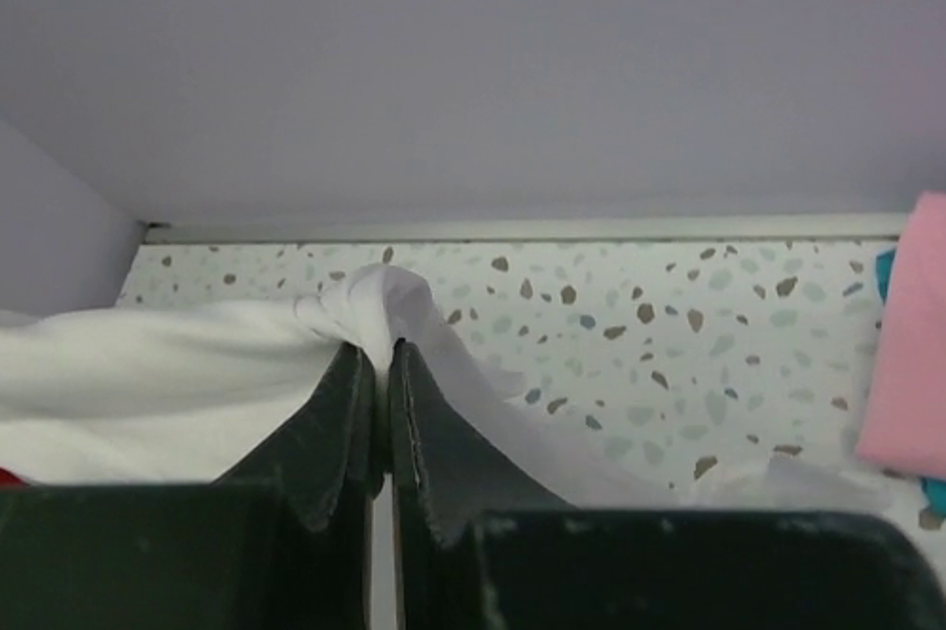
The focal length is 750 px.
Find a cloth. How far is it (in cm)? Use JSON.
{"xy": [926, 412], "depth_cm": 48.2}
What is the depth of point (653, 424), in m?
0.593
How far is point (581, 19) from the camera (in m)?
0.501
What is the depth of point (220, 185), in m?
0.849
